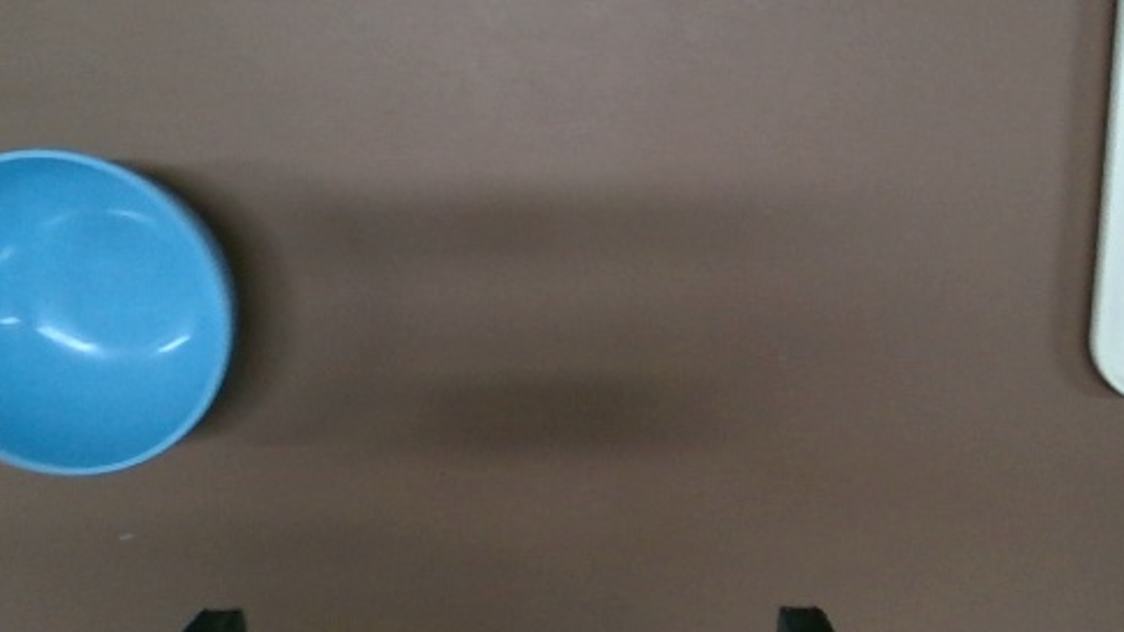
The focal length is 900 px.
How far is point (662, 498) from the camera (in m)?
0.439
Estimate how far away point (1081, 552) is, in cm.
45.1
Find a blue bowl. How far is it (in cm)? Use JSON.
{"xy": [58, 311], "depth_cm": 39.8}
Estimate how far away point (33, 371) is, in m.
0.395
